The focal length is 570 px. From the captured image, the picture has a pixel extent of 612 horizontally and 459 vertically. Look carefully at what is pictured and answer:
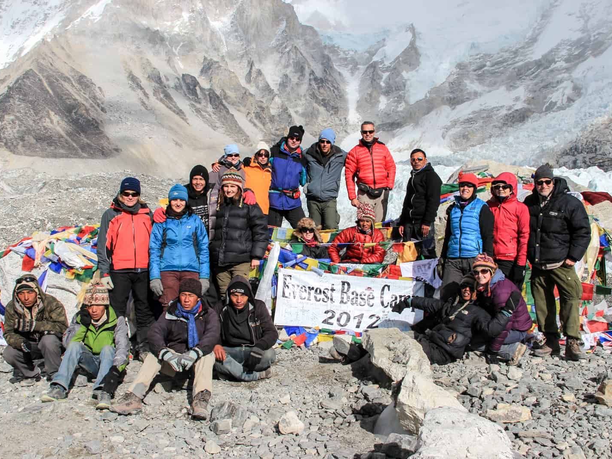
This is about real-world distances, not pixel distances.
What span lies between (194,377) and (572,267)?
3653mm

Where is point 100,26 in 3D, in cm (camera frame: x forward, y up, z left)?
(7255, 2557, 2596)

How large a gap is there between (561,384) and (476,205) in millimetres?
1796

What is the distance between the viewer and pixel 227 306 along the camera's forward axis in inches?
207

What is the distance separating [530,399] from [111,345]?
11.6 feet

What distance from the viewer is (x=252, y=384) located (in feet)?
17.0

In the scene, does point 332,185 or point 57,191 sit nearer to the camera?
point 332,185

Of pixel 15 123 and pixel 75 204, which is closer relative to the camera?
pixel 75 204

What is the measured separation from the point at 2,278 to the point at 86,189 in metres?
13.3

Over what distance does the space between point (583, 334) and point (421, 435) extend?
344 centimetres

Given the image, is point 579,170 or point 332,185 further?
point 579,170

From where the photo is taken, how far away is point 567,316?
213 inches

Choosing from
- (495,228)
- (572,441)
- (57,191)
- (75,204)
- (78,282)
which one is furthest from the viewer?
(57,191)

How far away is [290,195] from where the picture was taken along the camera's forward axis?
7.24 m

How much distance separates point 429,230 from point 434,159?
1198 inches

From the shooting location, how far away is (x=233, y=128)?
223 feet

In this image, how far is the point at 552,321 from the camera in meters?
5.60

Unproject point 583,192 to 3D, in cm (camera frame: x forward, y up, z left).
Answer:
(782, 50, -378)

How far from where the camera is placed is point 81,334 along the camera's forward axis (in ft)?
16.7

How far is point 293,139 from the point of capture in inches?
278

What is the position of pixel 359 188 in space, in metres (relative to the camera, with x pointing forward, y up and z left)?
(7.29, 0.52, -0.68)

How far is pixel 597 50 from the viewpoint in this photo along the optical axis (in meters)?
51.0

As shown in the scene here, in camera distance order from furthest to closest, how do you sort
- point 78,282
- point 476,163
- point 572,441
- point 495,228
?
1. point 476,163
2. point 78,282
3. point 495,228
4. point 572,441
